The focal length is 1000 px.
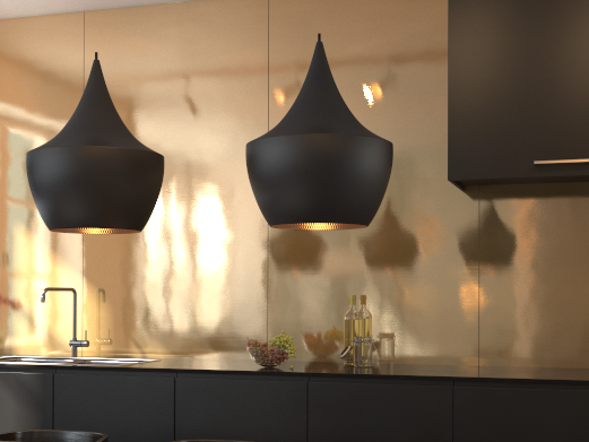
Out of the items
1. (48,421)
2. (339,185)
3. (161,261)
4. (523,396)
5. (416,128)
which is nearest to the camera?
(339,185)

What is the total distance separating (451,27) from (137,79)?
5.96ft

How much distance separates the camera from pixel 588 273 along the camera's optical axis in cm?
469

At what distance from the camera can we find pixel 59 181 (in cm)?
283

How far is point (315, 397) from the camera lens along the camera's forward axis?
14.1ft

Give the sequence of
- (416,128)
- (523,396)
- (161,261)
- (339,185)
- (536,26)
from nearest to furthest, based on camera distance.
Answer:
(339,185) < (523,396) < (536,26) < (416,128) < (161,261)

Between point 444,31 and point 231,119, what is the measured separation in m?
1.17

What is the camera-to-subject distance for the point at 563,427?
399 centimetres

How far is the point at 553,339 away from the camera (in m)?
4.71

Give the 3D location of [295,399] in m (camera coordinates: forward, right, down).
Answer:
(4.33, 0.01, 0.78)

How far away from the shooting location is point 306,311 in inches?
200

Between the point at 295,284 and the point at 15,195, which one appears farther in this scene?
the point at 15,195

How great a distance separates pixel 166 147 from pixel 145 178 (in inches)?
97.8

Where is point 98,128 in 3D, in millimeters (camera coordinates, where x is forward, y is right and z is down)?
(2923, -570, -269)

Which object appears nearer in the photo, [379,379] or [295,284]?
[379,379]

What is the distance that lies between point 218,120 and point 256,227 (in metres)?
0.61

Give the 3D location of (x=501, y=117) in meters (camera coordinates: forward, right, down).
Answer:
(4.39, 0.89, -0.45)

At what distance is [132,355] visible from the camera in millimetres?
5334

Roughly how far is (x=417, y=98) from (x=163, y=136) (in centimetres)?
137

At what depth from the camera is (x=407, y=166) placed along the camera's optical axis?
4.97 meters

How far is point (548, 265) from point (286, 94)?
5.15 feet

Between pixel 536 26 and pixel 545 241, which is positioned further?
pixel 545 241

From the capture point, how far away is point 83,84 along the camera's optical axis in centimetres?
554
